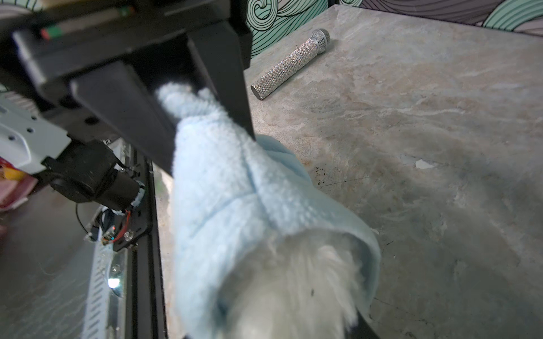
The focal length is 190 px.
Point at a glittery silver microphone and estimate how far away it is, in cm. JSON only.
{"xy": [314, 46], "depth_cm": 46.2}
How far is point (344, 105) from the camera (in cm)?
36.8
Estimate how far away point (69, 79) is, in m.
0.06
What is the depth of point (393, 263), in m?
0.21
